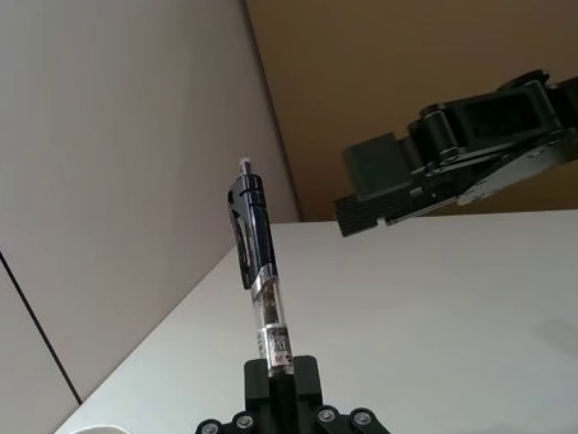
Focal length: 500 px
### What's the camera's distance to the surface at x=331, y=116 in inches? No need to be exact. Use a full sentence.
The surface at x=331, y=116 appears at a camera distance of 34 in.

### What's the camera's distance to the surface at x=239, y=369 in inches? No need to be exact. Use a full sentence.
The surface at x=239, y=369 appears at a camera distance of 22 in.

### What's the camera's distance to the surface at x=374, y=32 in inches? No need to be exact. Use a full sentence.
The surface at x=374, y=32 appears at a camera distance of 30 in.

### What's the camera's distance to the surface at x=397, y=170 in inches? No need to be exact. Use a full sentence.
The surface at x=397, y=170 appears at a camera distance of 7 in.

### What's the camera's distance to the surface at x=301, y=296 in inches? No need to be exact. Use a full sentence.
The surface at x=301, y=296 appears at a camera distance of 26 in.

